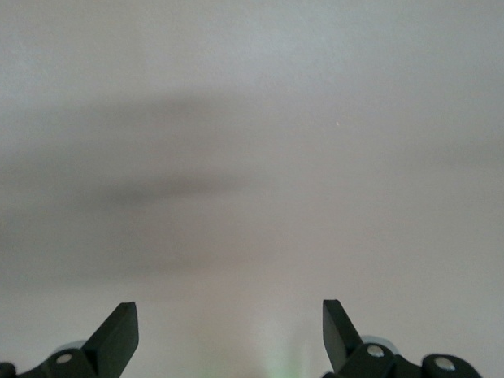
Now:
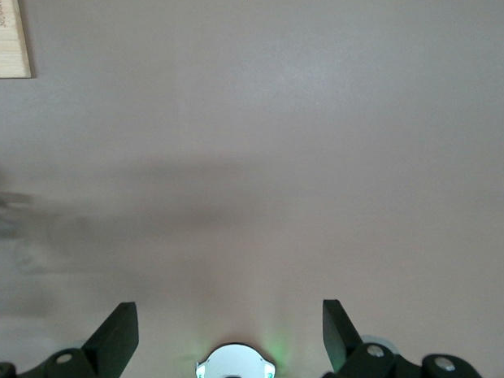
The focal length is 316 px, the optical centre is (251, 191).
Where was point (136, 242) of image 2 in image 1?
[115, 298]
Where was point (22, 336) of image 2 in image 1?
out of view
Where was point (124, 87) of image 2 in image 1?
[78, 113]
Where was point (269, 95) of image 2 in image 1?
[274, 117]
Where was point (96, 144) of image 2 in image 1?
[49, 188]
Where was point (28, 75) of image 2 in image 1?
out of view
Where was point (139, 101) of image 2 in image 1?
[100, 131]
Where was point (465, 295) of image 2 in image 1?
[496, 327]
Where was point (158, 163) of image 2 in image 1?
[135, 208]
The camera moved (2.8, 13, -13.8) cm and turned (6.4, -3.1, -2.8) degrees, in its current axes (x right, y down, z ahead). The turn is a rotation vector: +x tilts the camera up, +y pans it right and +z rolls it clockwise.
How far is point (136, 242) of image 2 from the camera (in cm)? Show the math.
Same point in image 1: (115, 298)
Lens distortion: small
With the camera's turn undone = (115, 298) rotated by (-6.4, 3.1, 2.8) degrees = (123, 329)
Parallax in y = 329 − 242 = 87 px
Pixels from centre = 329 − 191 = 138 px
Depth = (focal length × move down − pixels from centre × move ahead) / parallax = (316 × 13 − 138 × (-13.8)) / 87 = (4108 − (-1904.4)) / 87 = 6012.4 / 87 = 69.1 cm
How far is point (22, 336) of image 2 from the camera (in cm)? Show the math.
Same point in image 1: out of view, so can't triangulate
Estimated depth ≈ 74.9 cm
